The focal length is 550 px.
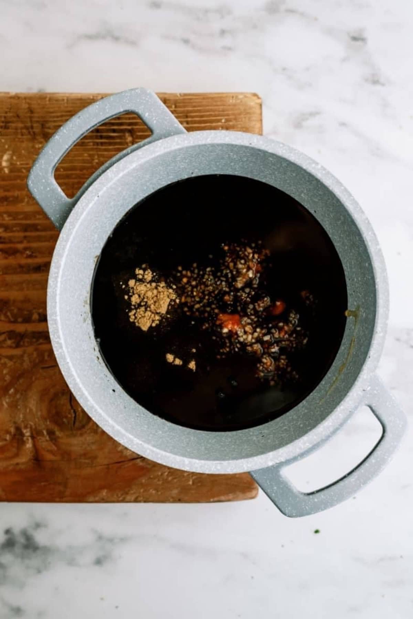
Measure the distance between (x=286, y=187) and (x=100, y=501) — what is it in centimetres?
46

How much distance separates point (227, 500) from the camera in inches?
28.2

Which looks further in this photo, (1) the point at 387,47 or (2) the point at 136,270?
(1) the point at 387,47

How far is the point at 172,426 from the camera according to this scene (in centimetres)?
66

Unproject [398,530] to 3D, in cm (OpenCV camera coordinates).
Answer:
(29, 34, 84)

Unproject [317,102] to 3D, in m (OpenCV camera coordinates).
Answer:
(0.17, -0.31, 0.82)

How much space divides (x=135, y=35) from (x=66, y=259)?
0.43 m

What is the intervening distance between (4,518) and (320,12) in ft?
2.94

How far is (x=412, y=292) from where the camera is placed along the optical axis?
2.67ft

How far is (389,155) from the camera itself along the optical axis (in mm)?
820

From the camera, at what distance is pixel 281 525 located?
83cm

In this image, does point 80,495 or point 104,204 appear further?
point 80,495

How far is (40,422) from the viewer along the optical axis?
70 cm

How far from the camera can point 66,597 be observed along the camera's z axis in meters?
0.83

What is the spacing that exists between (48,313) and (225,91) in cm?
46

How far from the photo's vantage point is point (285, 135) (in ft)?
2.68

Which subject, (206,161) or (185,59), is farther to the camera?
(185,59)

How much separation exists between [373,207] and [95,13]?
0.50 m

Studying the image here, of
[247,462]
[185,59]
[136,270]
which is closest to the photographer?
[247,462]

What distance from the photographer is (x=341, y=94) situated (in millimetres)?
821

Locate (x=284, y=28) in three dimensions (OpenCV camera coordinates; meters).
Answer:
(0.12, -0.42, 0.82)

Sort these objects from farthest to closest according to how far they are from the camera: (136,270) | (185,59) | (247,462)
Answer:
1. (185,59)
2. (136,270)
3. (247,462)

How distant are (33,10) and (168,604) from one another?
0.91m
